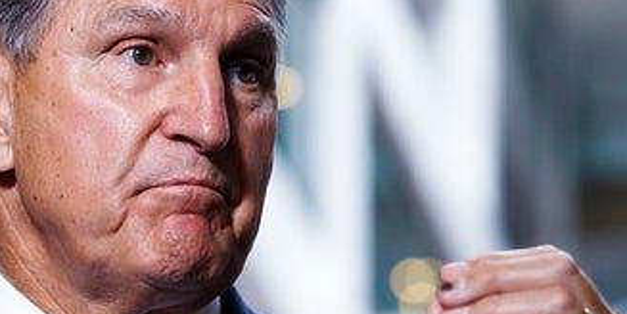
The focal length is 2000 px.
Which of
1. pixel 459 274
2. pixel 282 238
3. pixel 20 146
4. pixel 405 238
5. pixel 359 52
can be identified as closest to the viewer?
pixel 459 274

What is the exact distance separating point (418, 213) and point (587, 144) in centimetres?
571

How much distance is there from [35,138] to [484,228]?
28.0ft

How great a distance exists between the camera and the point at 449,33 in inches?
382

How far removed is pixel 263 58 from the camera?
2.05 metres

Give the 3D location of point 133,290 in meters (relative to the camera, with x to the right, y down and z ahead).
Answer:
(-0.18, 0.13, 1.99)

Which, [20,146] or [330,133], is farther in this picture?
[330,133]

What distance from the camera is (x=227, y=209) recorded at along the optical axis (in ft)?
6.48

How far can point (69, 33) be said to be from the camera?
79.7 inches

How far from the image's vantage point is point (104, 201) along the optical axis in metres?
1.97

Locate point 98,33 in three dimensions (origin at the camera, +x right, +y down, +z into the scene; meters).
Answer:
(-0.22, -0.12, 2.01)

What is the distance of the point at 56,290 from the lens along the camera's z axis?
2080mm

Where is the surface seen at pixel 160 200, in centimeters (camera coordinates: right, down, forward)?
(-15, 4, 195)

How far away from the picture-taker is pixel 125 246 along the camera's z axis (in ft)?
6.45

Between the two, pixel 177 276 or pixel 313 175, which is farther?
pixel 313 175

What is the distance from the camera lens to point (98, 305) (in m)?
2.04

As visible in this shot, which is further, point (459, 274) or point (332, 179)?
point (332, 179)

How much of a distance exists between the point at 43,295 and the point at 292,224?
442 centimetres

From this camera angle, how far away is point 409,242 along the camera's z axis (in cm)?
909

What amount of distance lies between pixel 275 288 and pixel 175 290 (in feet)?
13.8

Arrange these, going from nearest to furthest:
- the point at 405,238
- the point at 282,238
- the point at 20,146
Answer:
the point at 20,146, the point at 282,238, the point at 405,238

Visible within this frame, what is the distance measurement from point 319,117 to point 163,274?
17.2 feet

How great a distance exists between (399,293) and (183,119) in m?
6.89
